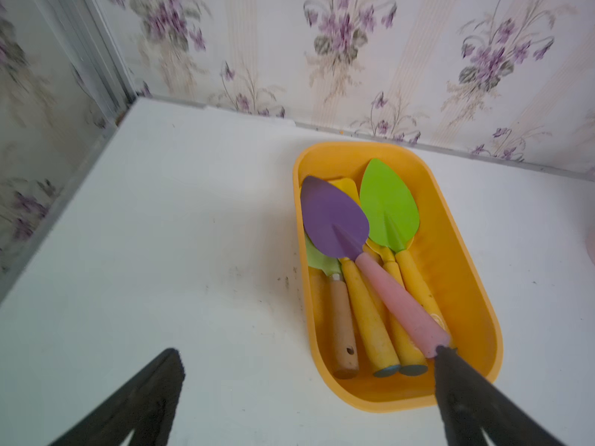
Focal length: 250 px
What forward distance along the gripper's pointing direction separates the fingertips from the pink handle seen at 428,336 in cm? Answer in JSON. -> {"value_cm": 7.8}
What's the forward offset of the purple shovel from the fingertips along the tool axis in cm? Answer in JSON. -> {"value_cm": 19.8}
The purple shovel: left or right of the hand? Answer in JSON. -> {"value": "right"}
